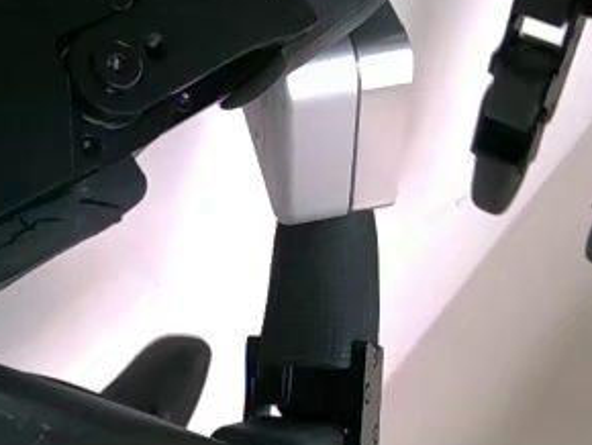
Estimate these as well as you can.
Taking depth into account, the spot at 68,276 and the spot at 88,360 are 53 mm apart.
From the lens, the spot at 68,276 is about 258 mm away.
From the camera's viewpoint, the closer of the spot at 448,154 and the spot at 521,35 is the spot at 521,35.
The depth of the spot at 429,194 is 565 mm.
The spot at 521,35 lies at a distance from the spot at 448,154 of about 250 mm.
